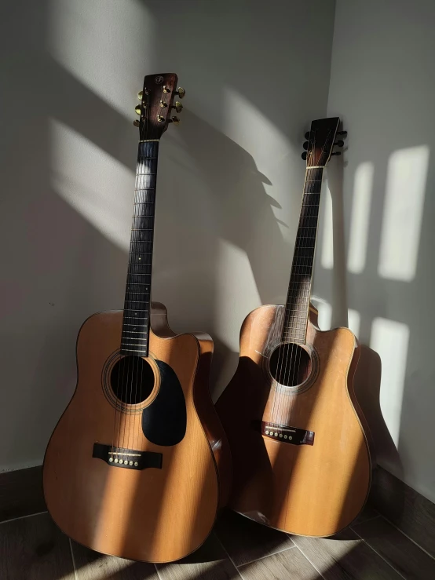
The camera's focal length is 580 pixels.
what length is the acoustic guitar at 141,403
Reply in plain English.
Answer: 1.04 m, roughly.
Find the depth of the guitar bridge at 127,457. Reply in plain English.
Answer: Maybe 1.25 m.
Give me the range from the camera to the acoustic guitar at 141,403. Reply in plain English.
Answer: Depth: 1.27 m.
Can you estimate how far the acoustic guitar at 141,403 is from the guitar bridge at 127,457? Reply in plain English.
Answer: 0.12 m
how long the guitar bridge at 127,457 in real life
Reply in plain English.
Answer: It measures roughly 0.15 m.
